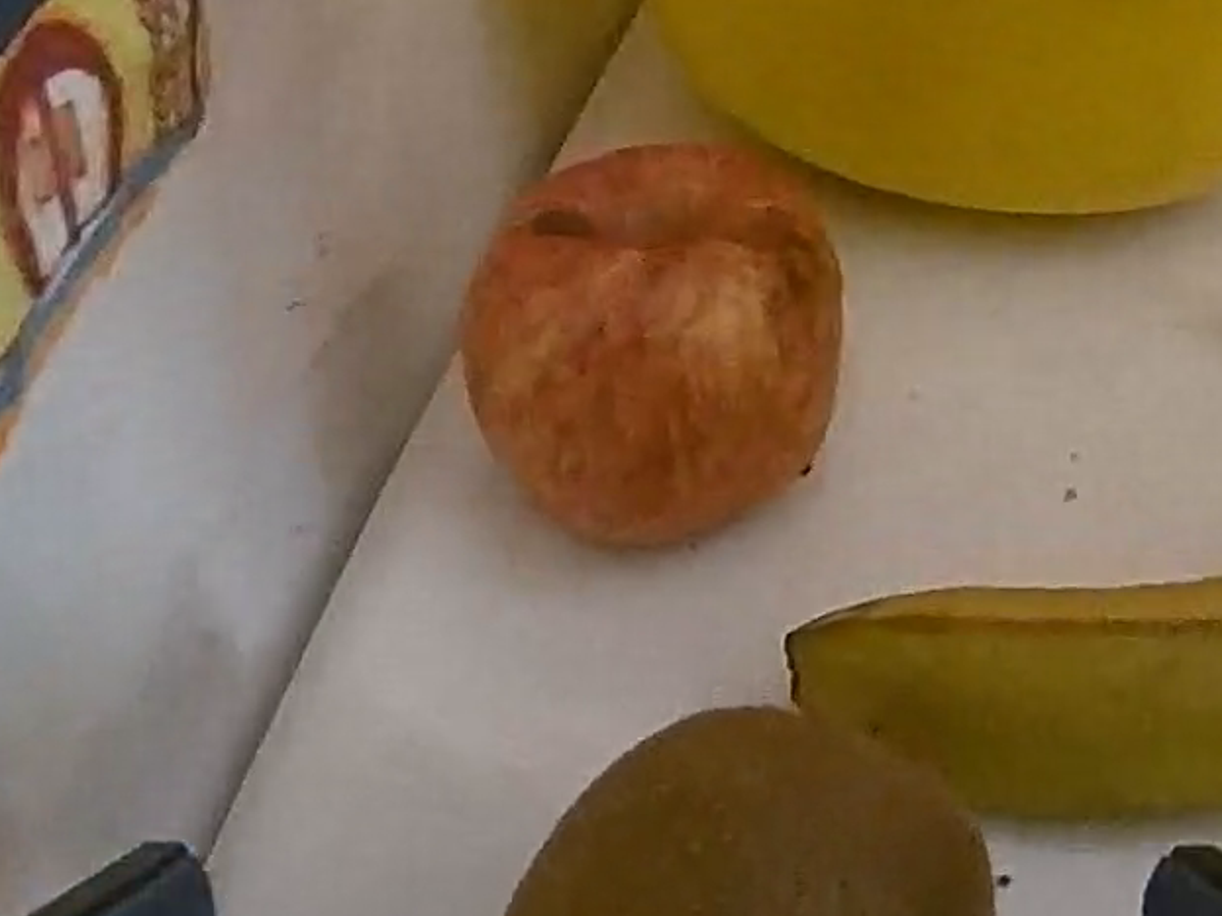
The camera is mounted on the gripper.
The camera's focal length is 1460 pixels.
Going by the photo, to move the red apple to where the yellow bowl @ 958,34 is, would you go right or left? Right
Is the red apple narrow enough to fit between fingers with a 0.1 metres opening? True or false? True
can you tell me if the red apple is down or up from the yellow bowl @ 958,34 in the picture? Down
